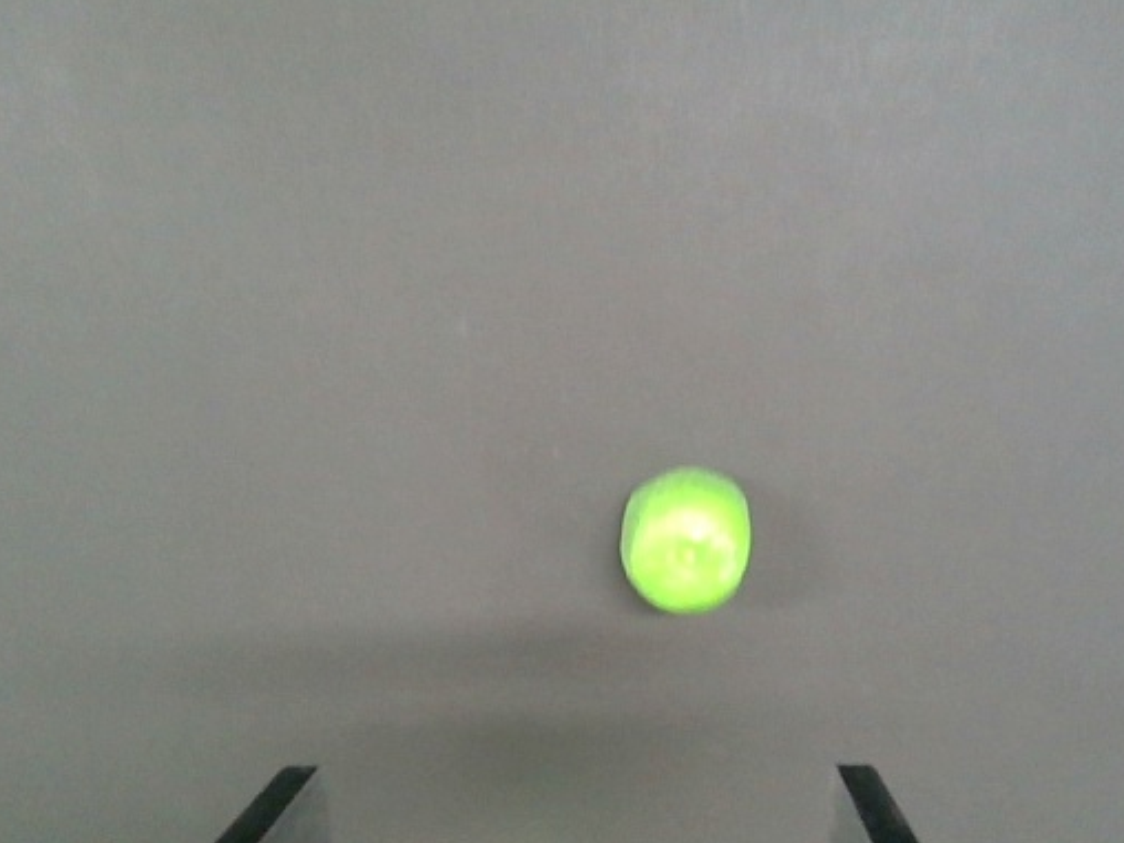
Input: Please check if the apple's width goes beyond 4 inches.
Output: No.
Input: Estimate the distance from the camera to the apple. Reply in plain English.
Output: The distance between the lens and the apple is 17 inches.
